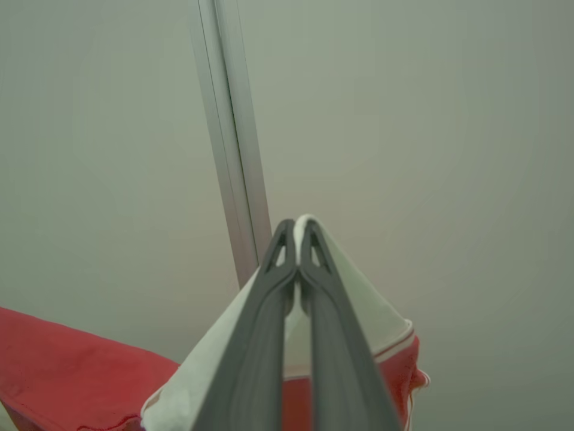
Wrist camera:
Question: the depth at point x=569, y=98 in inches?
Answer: 13.6 in

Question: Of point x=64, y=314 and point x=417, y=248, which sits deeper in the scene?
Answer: point x=64, y=314

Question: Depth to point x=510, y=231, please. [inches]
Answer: 15.5 in

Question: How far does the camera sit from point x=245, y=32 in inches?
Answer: 15.8 in

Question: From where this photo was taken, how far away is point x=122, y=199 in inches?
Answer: 19.3 in

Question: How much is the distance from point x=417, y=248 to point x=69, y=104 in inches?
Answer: 22.9 in

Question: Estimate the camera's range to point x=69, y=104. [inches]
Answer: 18.4 in

